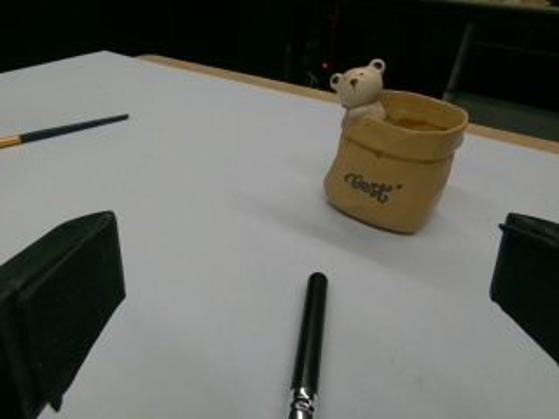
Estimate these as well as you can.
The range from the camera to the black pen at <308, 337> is 7.0 inches.
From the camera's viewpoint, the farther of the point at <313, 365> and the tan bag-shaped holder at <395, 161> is the tan bag-shaped holder at <395, 161>.
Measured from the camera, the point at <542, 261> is 2.9 inches away.
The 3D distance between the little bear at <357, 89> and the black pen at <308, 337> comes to 5.7 inches.
